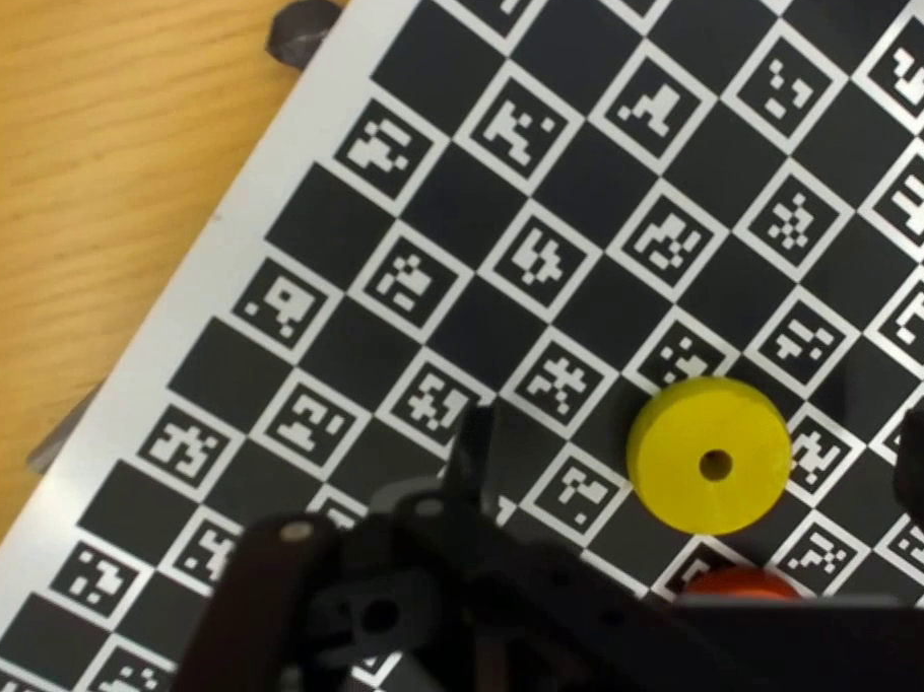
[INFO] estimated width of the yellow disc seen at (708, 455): 3.6 centimetres
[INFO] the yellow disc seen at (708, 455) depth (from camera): 17.3 centimetres
